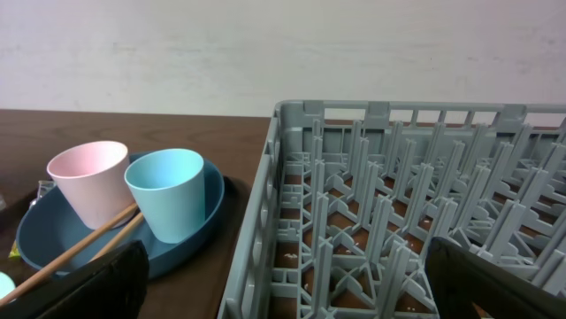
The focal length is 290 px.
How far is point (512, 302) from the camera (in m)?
0.060
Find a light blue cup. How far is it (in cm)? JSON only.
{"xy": [164, 176], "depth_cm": 31.6}
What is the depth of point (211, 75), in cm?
58.9
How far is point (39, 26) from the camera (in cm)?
57.4
